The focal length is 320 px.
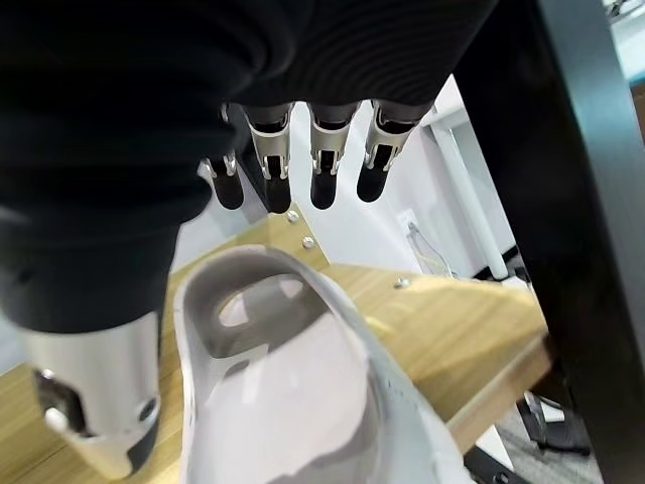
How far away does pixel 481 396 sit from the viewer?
4.49 inches

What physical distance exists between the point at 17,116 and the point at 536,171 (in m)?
0.120

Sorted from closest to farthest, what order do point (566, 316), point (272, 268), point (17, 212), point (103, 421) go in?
point (17, 212) < point (103, 421) < point (566, 316) < point (272, 268)

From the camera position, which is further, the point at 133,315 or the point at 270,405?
the point at 270,405

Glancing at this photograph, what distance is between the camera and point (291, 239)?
434 millimetres

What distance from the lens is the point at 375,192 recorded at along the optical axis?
16.8 cm

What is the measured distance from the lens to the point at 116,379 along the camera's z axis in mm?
65

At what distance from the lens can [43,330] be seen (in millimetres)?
56

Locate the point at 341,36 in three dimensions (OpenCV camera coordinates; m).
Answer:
(0.007, -0.043, 0.062)

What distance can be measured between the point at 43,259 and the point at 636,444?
187 millimetres

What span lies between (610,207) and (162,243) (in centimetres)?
11.7

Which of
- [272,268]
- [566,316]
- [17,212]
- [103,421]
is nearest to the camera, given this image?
[17,212]

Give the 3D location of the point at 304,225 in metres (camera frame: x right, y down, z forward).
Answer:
(-0.004, -0.046, 0.453)

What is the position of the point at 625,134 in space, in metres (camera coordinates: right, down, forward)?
(0.092, -0.036, 0.091)

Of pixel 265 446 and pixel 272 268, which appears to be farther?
pixel 272 268

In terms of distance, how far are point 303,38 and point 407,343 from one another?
143mm

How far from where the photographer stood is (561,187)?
93 mm

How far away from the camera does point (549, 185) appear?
3.76 inches

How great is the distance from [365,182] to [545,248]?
0.084 m

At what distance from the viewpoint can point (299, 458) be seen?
0.102 metres

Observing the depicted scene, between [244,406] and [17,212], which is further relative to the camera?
[244,406]

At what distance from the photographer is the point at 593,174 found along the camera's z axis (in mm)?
87

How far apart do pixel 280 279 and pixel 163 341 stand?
0.440 feet
